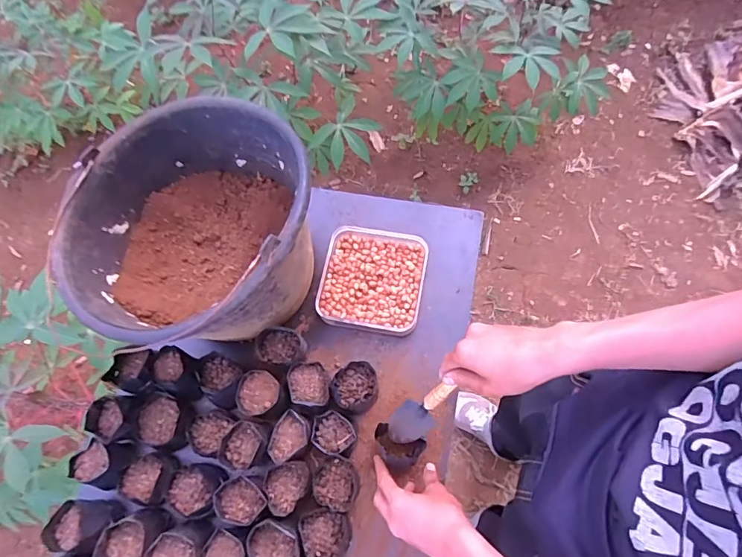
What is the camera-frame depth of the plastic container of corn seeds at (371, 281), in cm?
70.3
